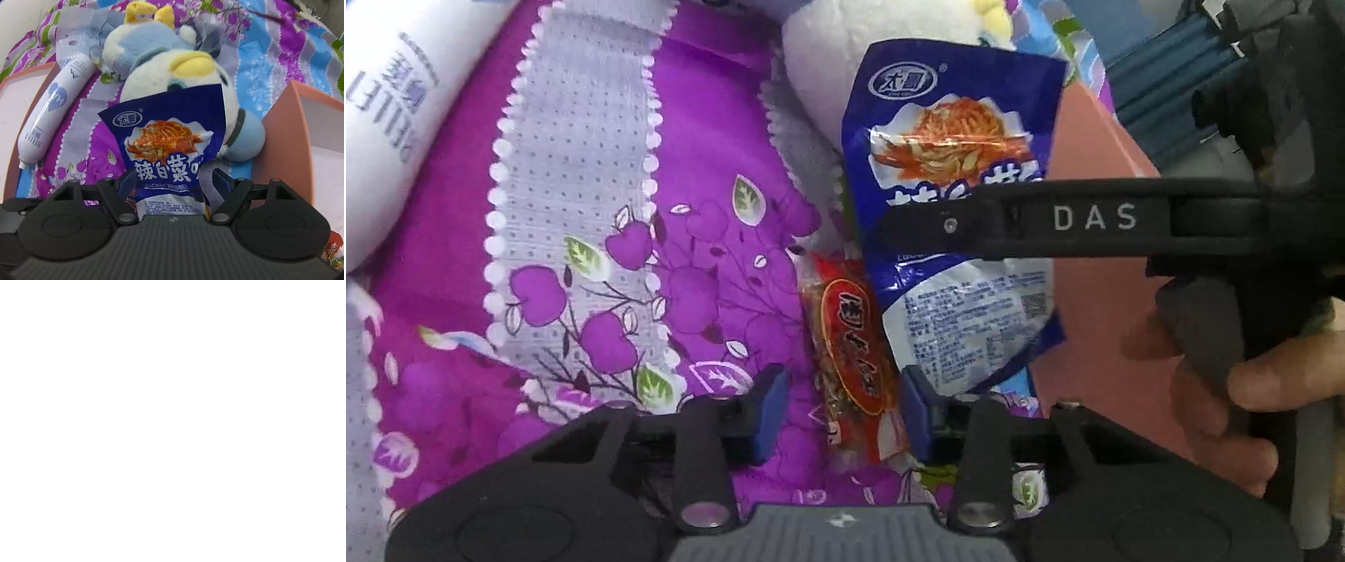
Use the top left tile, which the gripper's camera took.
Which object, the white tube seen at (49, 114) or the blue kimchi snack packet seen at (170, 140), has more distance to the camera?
the white tube
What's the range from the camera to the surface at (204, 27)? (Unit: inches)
9.4 in
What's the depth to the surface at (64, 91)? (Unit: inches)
8.5 in
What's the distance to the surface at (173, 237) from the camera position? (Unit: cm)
4.6 cm
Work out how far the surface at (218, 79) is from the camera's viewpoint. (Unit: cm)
14.9 cm
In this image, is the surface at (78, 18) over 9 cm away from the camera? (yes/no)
yes
